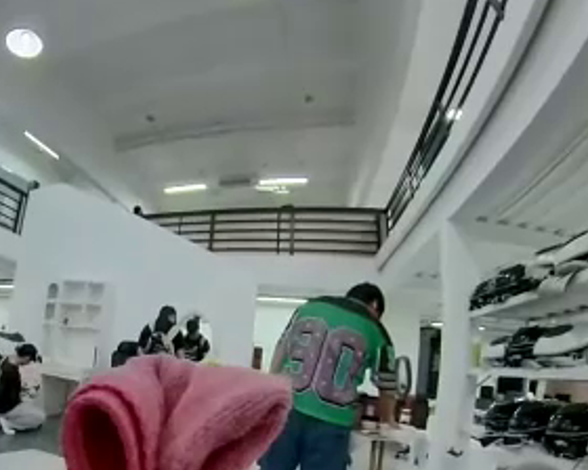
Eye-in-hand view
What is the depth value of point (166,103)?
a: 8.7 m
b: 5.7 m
b: 5.7 m

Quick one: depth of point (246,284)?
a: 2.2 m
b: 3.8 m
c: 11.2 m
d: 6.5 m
b: 3.8 m

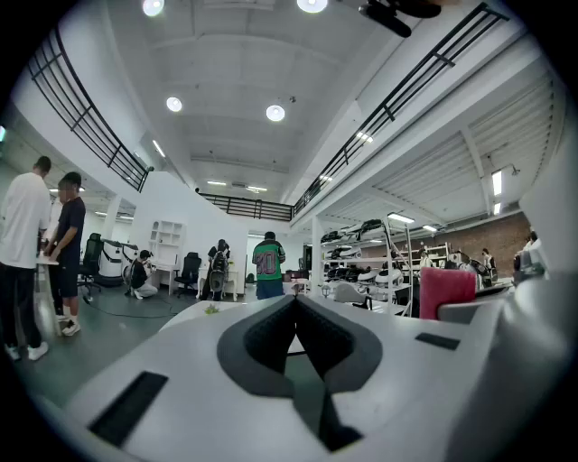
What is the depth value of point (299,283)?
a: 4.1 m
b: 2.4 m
b: 2.4 m

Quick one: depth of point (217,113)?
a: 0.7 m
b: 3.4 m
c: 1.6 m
b: 3.4 m

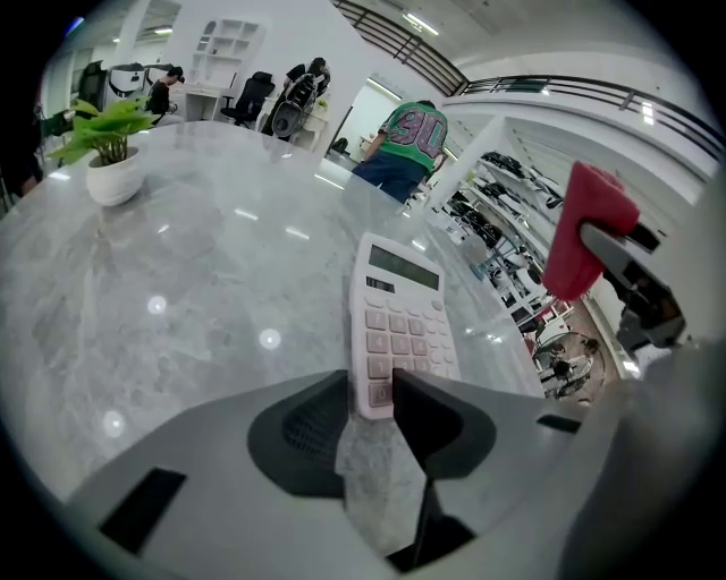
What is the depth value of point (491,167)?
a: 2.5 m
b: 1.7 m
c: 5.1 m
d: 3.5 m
b: 1.7 m

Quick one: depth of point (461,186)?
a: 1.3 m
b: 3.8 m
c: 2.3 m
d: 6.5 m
c: 2.3 m

